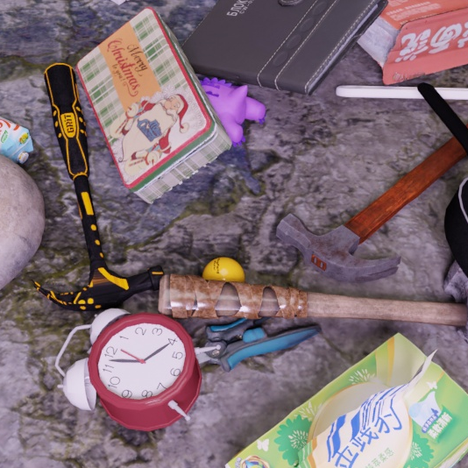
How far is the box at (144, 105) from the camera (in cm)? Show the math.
Edge pixels: (112, 35), (187, 178)
Actual size: about 17.2 cm
Apparent size = sqrt((187 - 112)^2 + (178 - 35)^2) = 161 px
Focal length: about 800 px
Distance = focal length * actual size / apparent size = 800 * 17.2 / 161 = 85.5 cm
